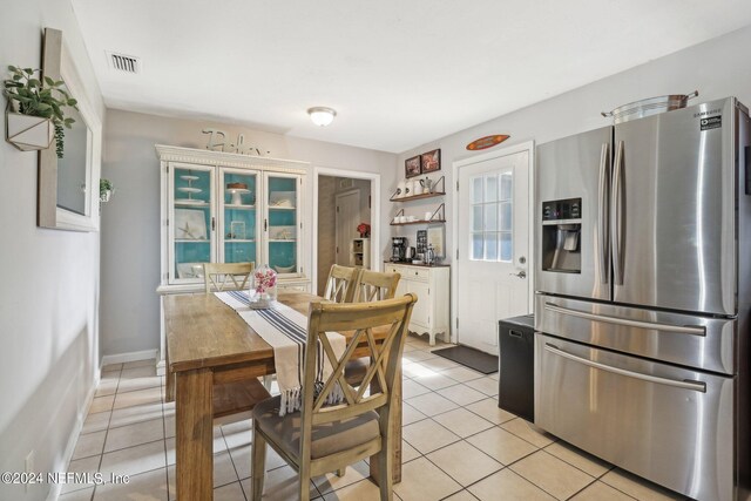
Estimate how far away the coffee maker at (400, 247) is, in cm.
491.8
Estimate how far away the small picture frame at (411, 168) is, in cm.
484.4
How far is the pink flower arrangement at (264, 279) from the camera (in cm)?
224.4
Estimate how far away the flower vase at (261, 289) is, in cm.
224.4
